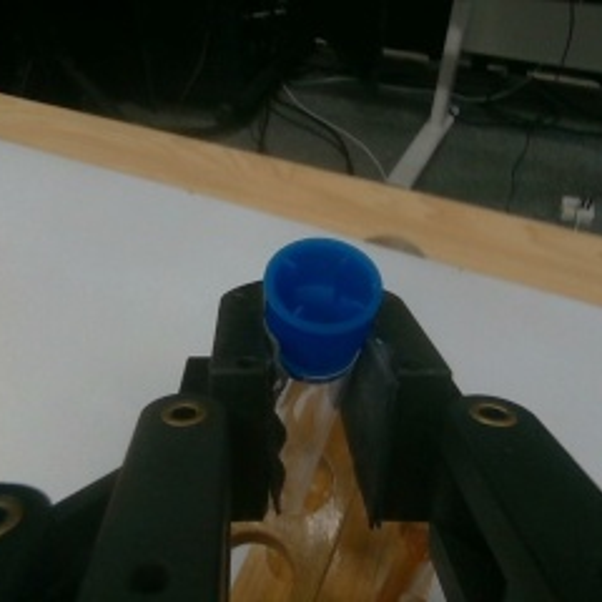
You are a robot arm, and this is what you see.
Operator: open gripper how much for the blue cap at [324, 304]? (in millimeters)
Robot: About 17 millimeters.
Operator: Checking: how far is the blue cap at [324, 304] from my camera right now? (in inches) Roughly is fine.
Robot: It's roughly 3 inches from the lens.
